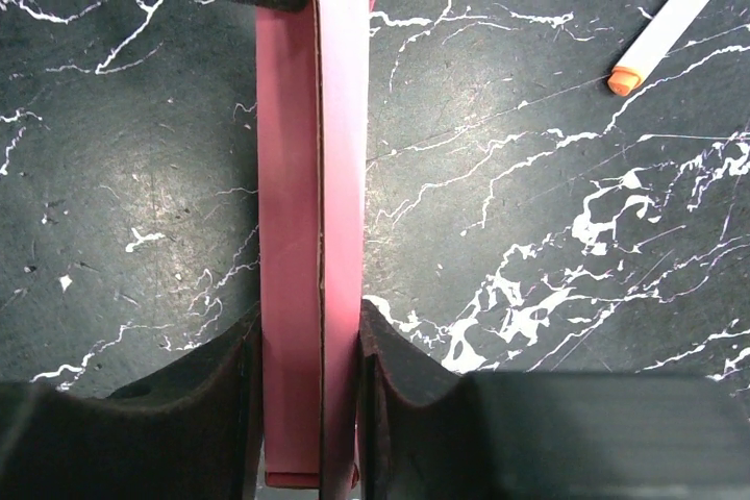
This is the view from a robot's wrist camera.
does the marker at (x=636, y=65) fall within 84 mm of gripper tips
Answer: no
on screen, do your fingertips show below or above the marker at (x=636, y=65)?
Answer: below
